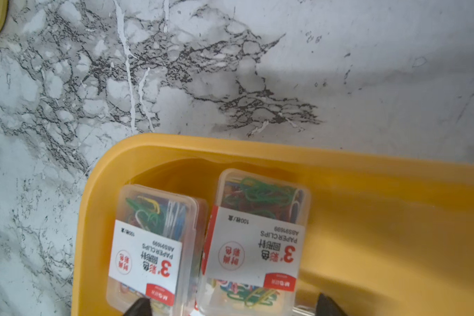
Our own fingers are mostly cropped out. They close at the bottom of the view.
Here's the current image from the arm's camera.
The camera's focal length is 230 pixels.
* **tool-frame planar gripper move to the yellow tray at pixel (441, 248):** 0.107 m to the right, 0.004 m up.
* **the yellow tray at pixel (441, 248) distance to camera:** 0.121 m.
